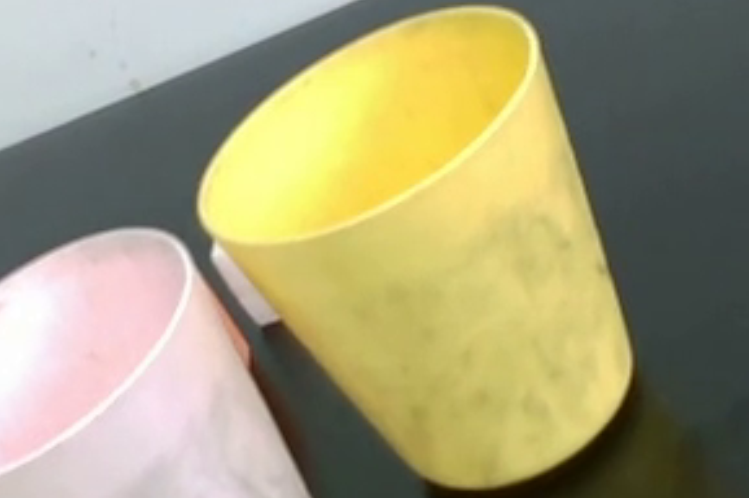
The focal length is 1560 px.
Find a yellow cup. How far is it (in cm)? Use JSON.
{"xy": [434, 255], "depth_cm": 28.6}
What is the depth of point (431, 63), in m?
0.336
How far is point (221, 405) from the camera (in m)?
0.297
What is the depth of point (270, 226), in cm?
34.2
